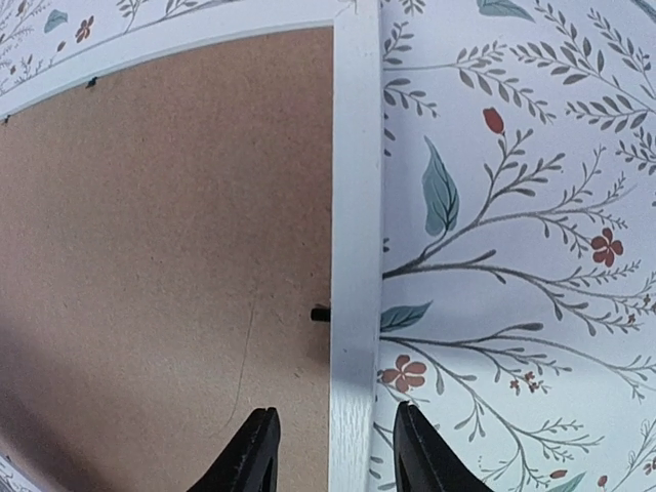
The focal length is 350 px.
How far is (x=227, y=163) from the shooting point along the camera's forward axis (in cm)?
12.4

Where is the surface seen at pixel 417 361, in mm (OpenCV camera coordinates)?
(32, 43, 120)

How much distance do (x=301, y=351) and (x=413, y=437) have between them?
5.9 cm

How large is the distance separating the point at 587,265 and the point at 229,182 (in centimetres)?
13.6

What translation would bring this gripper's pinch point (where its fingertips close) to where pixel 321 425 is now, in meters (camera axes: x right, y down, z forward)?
(-0.005, 0.019, 0.032)

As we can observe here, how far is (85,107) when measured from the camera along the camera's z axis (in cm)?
13.9

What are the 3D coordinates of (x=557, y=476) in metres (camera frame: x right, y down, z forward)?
(0.103, 0.105, 0.111)

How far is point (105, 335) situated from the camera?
14.6 centimetres

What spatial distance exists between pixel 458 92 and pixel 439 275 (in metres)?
0.064

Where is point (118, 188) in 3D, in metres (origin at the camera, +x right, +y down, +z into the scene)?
(-0.095, -0.025, 0.136)

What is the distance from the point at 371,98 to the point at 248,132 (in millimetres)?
46

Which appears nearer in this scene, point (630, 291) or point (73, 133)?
point (630, 291)

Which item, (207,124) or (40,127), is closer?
(207,124)

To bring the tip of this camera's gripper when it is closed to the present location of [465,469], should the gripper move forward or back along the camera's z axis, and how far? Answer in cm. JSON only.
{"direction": "back", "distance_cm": 3.5}

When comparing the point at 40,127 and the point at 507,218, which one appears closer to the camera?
the point at 507,218

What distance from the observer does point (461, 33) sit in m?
0.105

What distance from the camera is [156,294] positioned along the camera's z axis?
0.136 m

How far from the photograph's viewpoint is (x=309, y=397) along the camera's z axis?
0.411 ft

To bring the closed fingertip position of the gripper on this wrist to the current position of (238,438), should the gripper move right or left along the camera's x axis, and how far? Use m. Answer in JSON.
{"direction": "left", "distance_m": 0.024}

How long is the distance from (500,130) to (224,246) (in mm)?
108

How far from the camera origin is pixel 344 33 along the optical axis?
110 millimetres

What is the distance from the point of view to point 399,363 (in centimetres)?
12.1

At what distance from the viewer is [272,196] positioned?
0.121 m

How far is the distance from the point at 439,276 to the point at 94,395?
189mm

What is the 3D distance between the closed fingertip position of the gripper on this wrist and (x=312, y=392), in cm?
3.3
